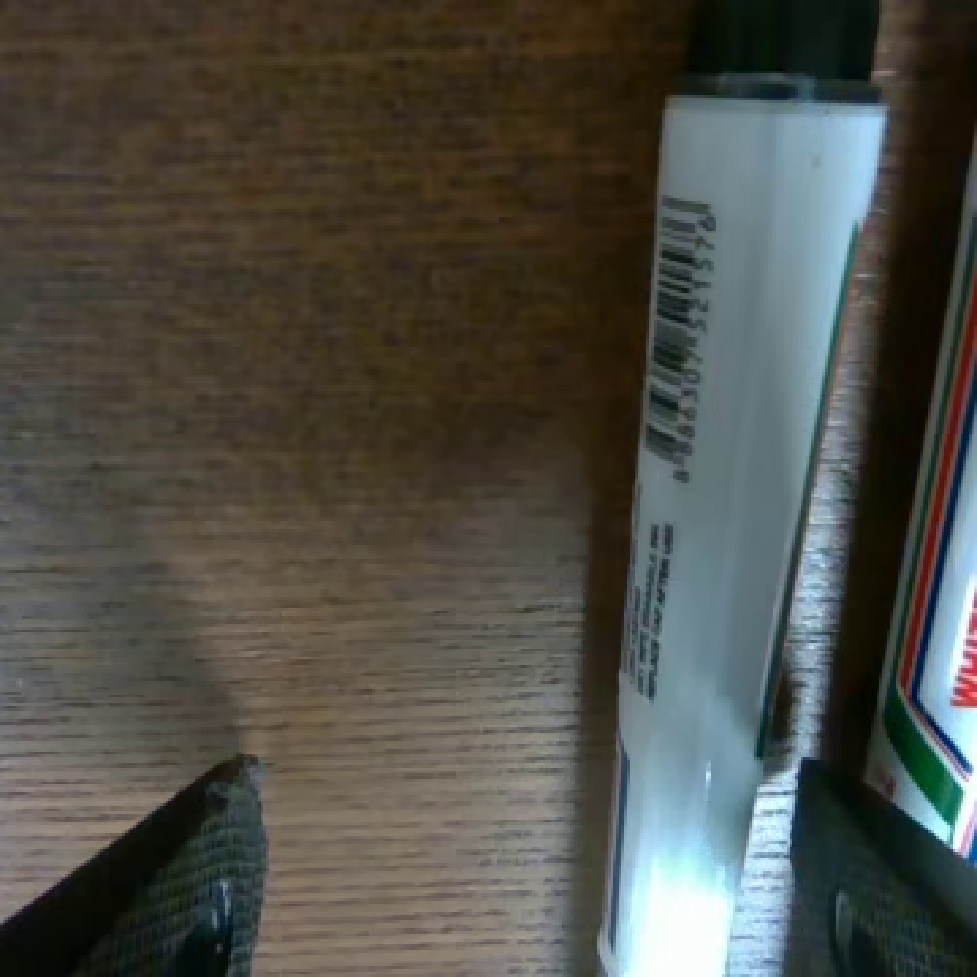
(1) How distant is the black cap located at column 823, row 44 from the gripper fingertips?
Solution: About 77 mm.
